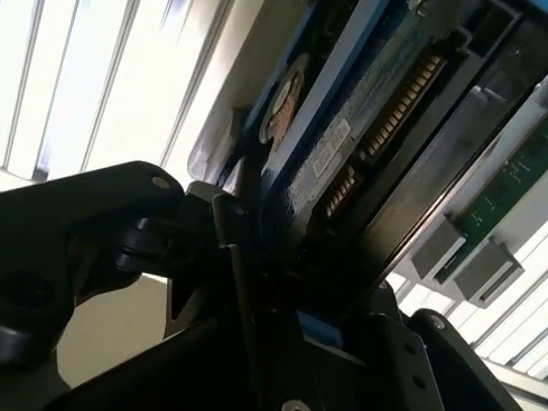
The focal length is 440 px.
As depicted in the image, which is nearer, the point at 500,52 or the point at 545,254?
the point at 500,52

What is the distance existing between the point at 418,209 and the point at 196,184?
5.9 centimetres

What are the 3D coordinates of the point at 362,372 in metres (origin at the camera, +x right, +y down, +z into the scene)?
(0.018, 0.034, 0.088)

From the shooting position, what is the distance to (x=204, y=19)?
0.216 metres

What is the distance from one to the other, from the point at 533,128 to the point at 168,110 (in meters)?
0.195

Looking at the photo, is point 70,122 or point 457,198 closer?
point 70,122

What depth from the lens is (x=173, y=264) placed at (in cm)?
10.1

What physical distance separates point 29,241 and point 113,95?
0.582 feet

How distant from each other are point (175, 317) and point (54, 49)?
18.0 centimetres

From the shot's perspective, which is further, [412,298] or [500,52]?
[412,298]

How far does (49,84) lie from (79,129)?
26 millimetres

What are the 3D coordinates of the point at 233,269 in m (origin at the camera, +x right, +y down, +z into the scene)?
(-0.008, 0.013, 0.087)

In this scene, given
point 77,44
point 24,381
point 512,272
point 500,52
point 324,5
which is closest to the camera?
point 24,381

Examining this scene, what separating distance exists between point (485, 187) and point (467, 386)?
182 millimetres

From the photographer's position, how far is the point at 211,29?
218 mm

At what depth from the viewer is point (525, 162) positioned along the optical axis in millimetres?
235

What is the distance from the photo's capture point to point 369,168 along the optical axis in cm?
9.8

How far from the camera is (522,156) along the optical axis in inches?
9.34

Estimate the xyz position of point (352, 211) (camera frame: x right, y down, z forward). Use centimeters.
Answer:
(1.8, 0.1, 9.9)

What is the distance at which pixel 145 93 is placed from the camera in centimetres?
23.2

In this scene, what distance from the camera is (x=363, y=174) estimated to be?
0.322 feet

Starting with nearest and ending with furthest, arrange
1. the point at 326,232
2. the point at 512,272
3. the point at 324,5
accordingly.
the point at 326,232 < the point at 324,5 < the point at 512,272

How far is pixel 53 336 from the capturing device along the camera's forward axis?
6.2 cm
